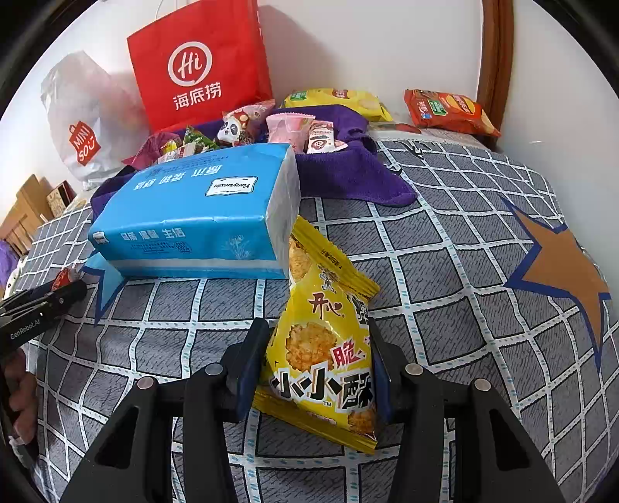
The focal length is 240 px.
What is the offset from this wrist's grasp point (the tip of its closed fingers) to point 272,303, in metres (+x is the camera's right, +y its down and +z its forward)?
(-0.025, -0.014, 0.007)

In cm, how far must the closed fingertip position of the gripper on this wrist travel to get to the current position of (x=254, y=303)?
3.9

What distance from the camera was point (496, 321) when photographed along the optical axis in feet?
0.357

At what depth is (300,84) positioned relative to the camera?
0.374 meters

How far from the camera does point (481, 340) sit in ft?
0.339

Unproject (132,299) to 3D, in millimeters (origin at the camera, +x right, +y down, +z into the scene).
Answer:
(-141, 28, 144)

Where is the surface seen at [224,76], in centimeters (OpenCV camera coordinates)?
(-14.1, -29.4, 27.0)

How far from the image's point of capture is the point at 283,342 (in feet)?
0.284

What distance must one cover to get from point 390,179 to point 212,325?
0.558ft

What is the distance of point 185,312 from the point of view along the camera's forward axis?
13.6 cm

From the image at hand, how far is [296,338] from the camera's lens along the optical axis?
0.085 meters

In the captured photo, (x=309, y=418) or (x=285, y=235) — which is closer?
(x=309, y=418)

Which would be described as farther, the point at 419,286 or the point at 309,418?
the point at 419,286

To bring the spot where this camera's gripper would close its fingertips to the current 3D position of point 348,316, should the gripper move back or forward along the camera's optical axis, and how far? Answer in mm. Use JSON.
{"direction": "back", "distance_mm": 37}

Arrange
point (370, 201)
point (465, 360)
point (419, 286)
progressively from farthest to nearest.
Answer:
point (370, 201), point (419, 286), point (465, 360)

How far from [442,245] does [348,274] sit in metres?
0.084

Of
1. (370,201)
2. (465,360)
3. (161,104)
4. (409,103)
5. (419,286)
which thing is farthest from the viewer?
(409,103)

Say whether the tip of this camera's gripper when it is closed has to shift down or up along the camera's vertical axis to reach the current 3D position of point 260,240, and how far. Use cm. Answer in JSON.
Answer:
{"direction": "up", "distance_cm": 4.8}

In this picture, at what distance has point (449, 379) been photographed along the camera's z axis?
0.312 ft

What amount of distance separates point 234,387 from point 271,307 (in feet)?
0.222

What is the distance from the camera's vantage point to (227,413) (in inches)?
2.44

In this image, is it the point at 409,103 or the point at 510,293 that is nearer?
the point at 510,293

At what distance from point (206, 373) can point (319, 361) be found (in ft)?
0.135

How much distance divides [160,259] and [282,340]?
10.7cm

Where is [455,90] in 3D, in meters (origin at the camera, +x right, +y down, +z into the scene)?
(0.313, -0.381, 0.352)

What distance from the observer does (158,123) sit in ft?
1.038

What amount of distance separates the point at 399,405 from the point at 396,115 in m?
0.497
